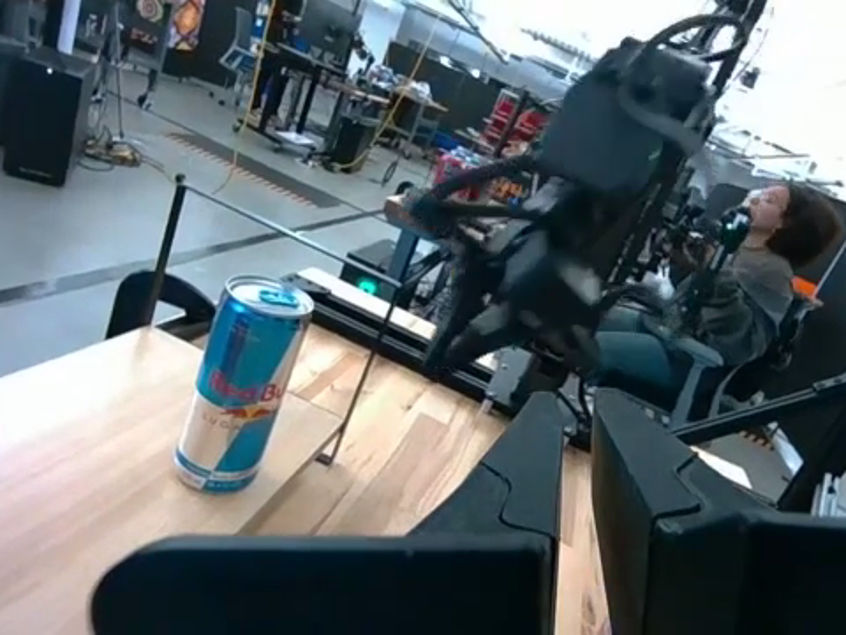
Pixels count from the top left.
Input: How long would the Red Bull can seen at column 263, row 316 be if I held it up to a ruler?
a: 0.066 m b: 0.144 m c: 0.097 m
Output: b
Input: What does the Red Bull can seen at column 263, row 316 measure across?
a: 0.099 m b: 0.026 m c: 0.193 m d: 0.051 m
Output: d
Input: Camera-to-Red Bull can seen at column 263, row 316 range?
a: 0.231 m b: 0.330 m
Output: b
